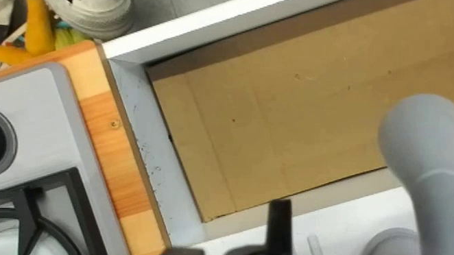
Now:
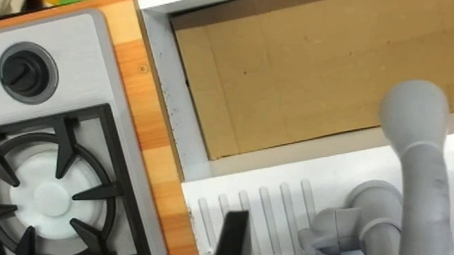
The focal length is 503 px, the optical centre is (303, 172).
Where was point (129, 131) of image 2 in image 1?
[102, 197]
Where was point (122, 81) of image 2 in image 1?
[91, 140]
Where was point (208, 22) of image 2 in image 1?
[188, 69]
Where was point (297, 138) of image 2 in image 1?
[299, 188]
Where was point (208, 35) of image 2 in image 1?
[190, 83]
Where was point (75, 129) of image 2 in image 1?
[38, 201]
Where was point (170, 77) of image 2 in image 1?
[149, 133]
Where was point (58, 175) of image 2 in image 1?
out of view
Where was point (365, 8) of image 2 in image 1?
[359, 37]
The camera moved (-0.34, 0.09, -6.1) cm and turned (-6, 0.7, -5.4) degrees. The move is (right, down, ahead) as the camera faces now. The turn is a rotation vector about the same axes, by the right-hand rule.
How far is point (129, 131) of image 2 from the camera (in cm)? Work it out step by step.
Same point in image 1: (102, 197)
Lens distortion: small
Without the rotation = (102, 197) rotated by (6, -0.7, 5.4) degrees = (95, 125)
Parallax in x = 95 - 129 = -34 px
Pixels from centre = 95 - 303 = -208 px
Depth = (focal length * move right - pixels from centre * move ahead) / parallax = (503 * (-0.34) - (-208) * (-6.1)) / (-34) = (-171.02 - 1268.8) / (-34) = -1439.82 / (-34) = 42.3 cm
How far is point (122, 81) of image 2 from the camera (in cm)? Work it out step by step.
Same point in image 1: (91, 140)
Lens distortion: small
Without the rotation = (91, 140) rotated by (6, -0.7, 5.4) degrees = (87, 66)
Parallax in x = 87 - 122 = -35 px
Pixels from centre = 87 - 303 = -216 px
Depth = (focal length * move right - pixels from centre * move ahead) / parallax = (503 * (-0.34) - (-216) * (-6.1)) / (-35) = (-171.02 - 1317.6) / (-35) = -1488.62 / (-35) = 42.5 cm
